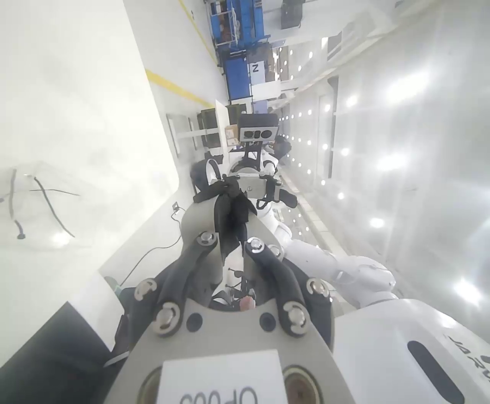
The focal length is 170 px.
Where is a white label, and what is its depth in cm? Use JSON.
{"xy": [250, 378], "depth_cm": 4.7}
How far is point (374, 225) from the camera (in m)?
4.452
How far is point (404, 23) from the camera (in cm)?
338.1
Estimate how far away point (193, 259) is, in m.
0.083
